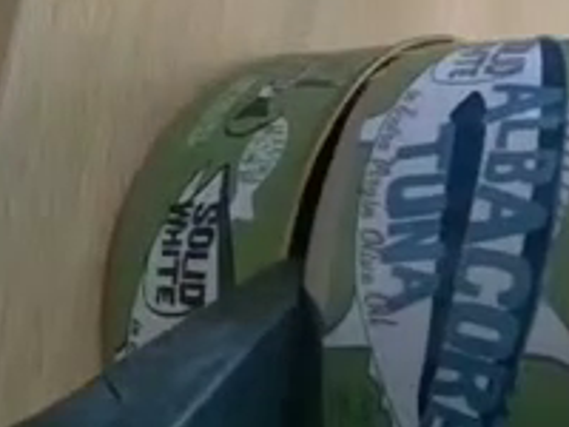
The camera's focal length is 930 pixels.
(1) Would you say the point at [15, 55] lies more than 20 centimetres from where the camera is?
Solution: Nope.
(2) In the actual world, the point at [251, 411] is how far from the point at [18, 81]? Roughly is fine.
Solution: 6 centimetres.
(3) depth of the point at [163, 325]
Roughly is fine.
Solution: 13 centimetres.
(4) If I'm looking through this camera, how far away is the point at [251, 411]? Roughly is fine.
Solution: 8 centimetres.
